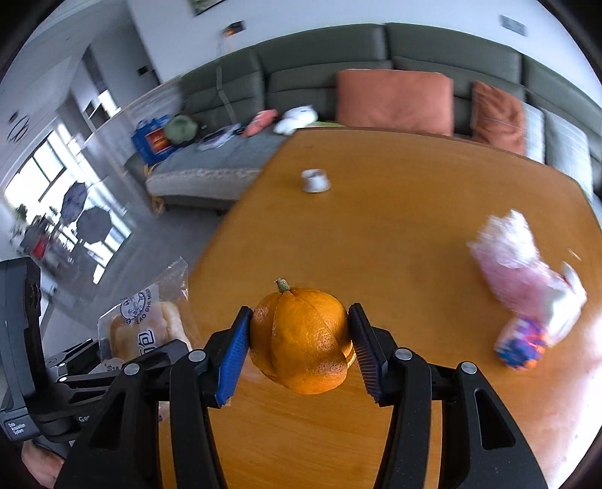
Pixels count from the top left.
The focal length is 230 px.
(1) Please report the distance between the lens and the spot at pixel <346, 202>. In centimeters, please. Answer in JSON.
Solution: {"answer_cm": 30.9}
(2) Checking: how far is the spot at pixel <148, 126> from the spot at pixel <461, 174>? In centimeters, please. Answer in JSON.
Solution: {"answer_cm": 186.6}
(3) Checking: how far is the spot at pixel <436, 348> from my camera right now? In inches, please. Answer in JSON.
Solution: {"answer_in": 6.9}
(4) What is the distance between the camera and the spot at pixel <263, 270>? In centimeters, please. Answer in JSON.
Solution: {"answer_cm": 27.2}
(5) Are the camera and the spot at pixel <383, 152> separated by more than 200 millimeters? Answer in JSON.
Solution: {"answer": true}
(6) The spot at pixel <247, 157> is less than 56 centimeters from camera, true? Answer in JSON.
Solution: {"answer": false}
